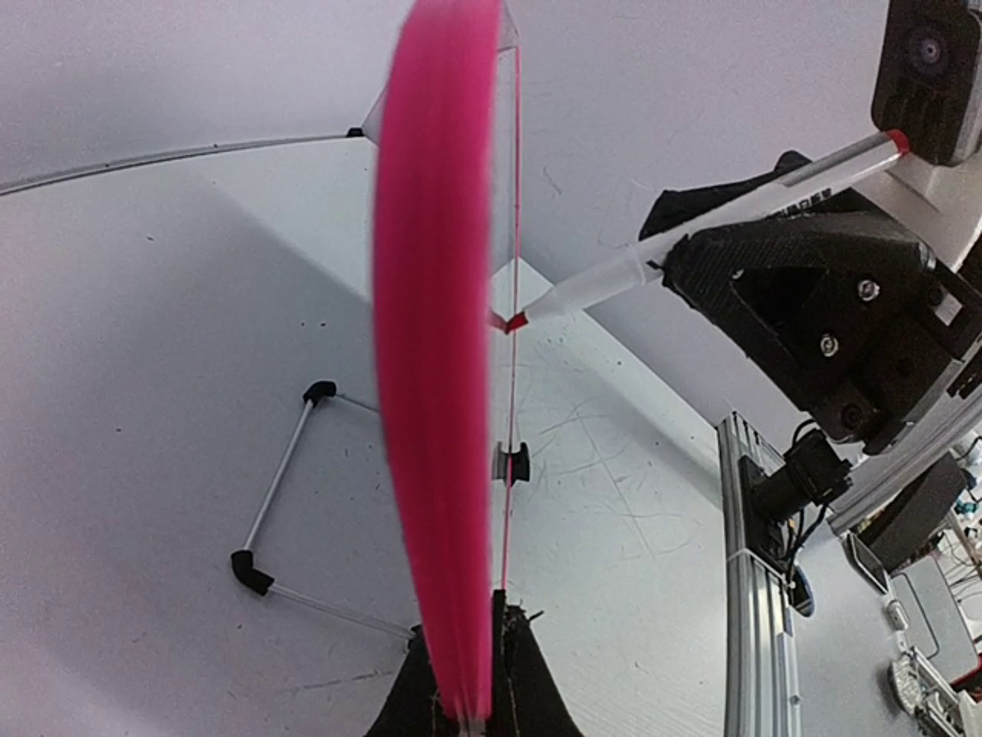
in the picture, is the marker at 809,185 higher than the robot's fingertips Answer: yes
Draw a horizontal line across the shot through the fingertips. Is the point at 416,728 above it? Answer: no
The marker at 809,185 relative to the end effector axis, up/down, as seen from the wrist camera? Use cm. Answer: up: 7.9
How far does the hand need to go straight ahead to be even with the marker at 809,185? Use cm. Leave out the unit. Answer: 6.4
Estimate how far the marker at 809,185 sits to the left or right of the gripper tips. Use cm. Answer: right: 9.0
